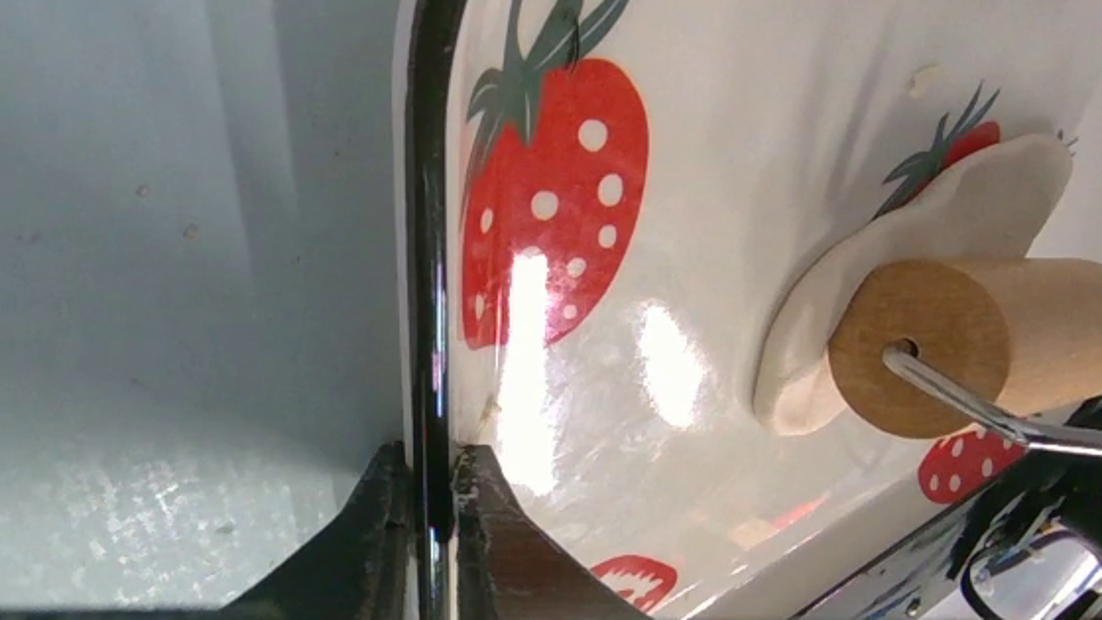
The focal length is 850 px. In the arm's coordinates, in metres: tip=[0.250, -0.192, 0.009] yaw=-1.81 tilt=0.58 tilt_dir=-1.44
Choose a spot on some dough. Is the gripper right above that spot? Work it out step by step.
Dough: pixel (982, 199)
Spot straight below the gripper: (425, 451)
Error right in the picture ≈ 0.158 m
Error up in the picture ≈ 0.008 m
Picture right, in the arm's axes = (cos(yaw), sin(yaw)) = (cos(-1.81), sin(-1.81)) = (-0.237, -0.972)
Picture up, in the arm's axes = (-sin(yaw), cos(yaw)) = (0.972, -0.237)
Move = error right * picture right + error up * picture up = 0.158 * (-0.237, -0.972) + 0.008 * (0.972, -0.237) = (-0.030, -0.155) m
Goal = tip + move = (0.250, -0.192) + (-0.030, -0.155) = (0.220, -0.347) m
Length of the move = sqrt((-0.030)^2 + (-0.155)^2) = 0.158 m
Lined up (within 0.02 m)? 0.158 >= 0.02, so no
